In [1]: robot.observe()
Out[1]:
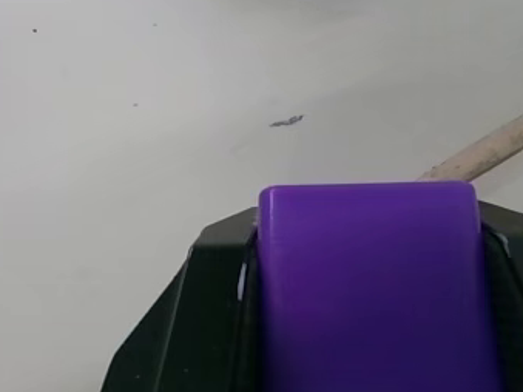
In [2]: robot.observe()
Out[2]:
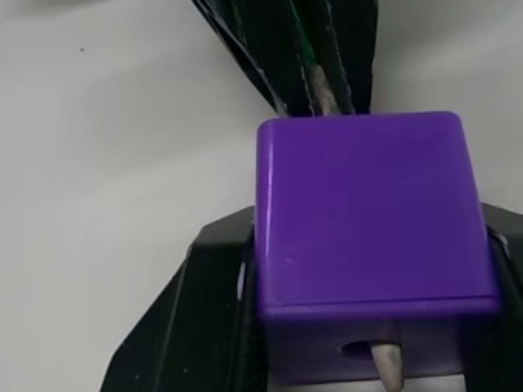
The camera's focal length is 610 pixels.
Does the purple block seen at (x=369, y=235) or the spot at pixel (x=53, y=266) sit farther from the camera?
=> the spot at pixel (x=53, y=266)
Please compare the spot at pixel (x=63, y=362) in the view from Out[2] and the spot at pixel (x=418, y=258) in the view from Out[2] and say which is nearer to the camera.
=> the spot at pixel (x=418, y=258) in the view from Out[2]
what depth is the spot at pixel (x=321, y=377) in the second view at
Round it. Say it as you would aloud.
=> nine centimetres
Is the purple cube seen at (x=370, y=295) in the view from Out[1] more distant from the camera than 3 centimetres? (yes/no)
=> yes
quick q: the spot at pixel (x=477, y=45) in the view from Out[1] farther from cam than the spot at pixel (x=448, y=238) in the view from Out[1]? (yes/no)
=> yes
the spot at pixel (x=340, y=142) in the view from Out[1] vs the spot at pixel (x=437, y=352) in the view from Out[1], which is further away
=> the spot at pixel (x=340, y=142) in the view from Out[1]
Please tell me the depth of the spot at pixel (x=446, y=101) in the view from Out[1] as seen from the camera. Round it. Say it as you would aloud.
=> ten centimetres
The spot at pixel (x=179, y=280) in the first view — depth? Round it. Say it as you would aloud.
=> seven centimetres
